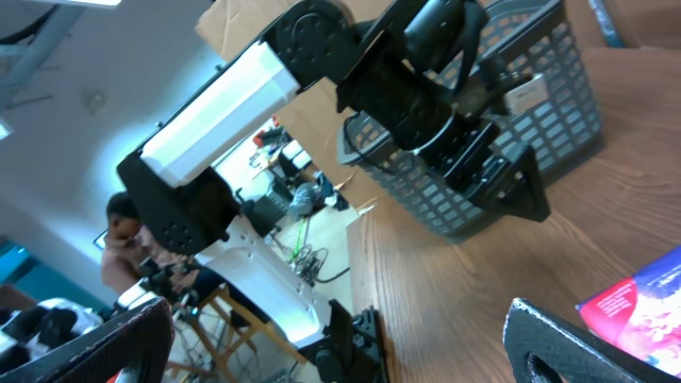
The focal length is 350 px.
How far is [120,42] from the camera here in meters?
3.73

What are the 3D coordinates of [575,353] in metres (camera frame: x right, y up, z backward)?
(0.047, -0.033, -0.068)

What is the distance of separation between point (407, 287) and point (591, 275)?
30.4cm

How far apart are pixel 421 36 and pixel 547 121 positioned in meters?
0.40

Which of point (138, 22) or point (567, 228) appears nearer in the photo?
point (567, 228)

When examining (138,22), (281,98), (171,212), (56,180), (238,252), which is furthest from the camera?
(56,180)

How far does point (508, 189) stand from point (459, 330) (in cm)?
31.4

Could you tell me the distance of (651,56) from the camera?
0.70 metres

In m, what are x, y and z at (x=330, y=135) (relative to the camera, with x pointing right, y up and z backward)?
(-0.019, 0.148, -0.942)

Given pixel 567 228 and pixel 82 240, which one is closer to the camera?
pixel 567 228

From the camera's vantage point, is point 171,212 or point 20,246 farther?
point 20,246

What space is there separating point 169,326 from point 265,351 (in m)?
2.52

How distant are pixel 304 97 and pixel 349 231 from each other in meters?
0.40

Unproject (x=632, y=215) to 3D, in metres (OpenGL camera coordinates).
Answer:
(0.410, -0.035, -0.474)

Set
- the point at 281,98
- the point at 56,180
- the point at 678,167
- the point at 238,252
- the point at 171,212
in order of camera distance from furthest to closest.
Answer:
the point at 56,180
the point at 678,167
the point at 238,252
the point at 171,212
the point at 281,98

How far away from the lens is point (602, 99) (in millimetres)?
700

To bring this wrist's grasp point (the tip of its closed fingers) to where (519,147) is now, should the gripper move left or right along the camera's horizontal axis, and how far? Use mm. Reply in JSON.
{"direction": "right", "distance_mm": 152}

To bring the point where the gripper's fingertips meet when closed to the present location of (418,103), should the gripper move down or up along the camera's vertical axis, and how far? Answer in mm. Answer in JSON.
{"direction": "up", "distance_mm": 110}

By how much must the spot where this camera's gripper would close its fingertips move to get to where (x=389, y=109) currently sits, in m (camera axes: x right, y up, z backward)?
(0.046, 0.106, -0.209)

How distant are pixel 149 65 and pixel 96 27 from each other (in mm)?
616

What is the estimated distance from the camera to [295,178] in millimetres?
3757

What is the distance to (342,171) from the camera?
3.240 ft

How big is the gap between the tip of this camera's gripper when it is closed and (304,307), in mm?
396

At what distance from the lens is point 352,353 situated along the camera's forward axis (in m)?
0.51

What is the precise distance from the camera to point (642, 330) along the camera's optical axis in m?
0.32

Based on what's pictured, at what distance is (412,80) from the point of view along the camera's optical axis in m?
0.30

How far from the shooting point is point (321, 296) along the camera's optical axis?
0.49 m
